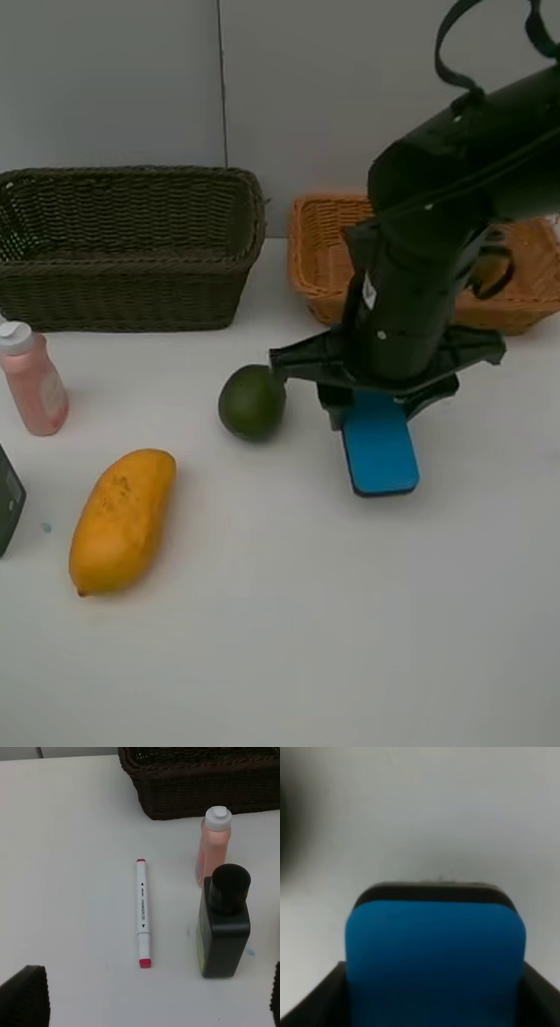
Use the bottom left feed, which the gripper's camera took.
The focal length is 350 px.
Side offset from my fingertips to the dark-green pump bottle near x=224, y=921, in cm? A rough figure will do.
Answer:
6 cm to the right, more or less.
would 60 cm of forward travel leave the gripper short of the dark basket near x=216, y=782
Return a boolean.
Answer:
false
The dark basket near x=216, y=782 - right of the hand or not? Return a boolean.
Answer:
true
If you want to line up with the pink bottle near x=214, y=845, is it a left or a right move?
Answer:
That's right.
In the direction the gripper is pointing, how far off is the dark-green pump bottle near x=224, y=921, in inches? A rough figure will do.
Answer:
6 in.
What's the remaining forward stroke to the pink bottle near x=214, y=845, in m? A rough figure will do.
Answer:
I'd say 0.27 m.
